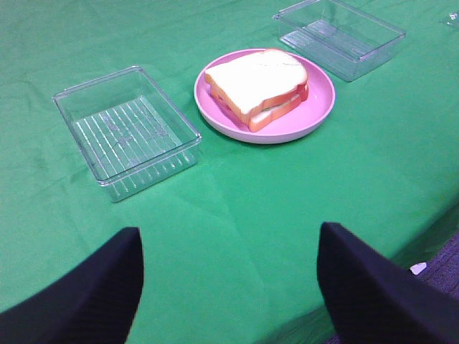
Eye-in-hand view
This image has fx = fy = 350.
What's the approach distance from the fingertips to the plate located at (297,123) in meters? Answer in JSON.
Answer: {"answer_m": 0.401}
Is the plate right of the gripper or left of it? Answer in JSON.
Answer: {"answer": "right"}
